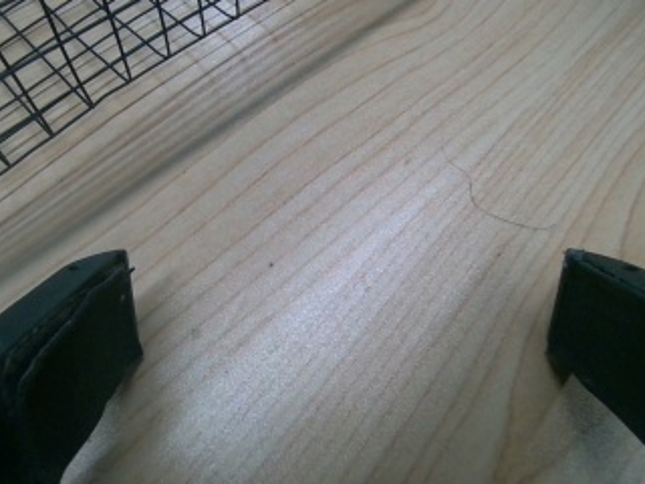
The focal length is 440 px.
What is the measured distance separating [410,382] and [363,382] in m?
0.010

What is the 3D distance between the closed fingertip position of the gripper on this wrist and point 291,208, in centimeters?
1.9

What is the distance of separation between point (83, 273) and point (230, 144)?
0.062m

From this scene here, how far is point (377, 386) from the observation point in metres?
0.095

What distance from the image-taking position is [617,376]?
75mm

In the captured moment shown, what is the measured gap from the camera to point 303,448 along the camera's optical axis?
0.290 ft

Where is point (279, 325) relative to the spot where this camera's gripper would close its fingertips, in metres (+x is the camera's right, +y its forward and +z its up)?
(-0.013, -0.013, -0.013)

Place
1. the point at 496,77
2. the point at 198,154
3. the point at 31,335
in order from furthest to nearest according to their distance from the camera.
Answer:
the point at 496,77 → the point at 198,154 → the point at 31,335

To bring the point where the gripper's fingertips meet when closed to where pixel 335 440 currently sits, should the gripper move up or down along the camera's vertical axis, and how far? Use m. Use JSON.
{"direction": "down", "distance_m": 0.034}

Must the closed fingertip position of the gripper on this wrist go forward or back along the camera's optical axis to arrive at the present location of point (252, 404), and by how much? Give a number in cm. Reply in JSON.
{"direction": "back", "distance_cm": 2.1}

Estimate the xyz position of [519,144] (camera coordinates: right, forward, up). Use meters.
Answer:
(0.056, 0.129, 0.028)

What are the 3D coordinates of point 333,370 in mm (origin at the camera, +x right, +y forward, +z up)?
(2, 96, -28)

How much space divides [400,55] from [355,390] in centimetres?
10.6

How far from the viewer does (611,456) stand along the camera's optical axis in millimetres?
92

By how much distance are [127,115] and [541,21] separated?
0.142 meters

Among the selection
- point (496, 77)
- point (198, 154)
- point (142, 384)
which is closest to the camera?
point (142, 384)

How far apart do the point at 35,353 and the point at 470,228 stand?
9.8cm

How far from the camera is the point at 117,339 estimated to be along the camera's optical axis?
0.249 ft

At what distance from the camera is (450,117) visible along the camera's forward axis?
0.433 feet

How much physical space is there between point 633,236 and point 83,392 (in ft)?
0.429

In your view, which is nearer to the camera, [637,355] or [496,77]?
[637,355]

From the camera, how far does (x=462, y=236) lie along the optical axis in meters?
0.113

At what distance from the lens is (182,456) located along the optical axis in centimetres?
8.6

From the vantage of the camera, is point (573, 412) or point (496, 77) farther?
point (496, 77)

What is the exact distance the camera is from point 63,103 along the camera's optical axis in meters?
0.123

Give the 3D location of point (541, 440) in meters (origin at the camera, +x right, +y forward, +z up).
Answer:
(0.045, 0.093, -0.041)

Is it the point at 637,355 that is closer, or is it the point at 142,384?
the point at 637,355
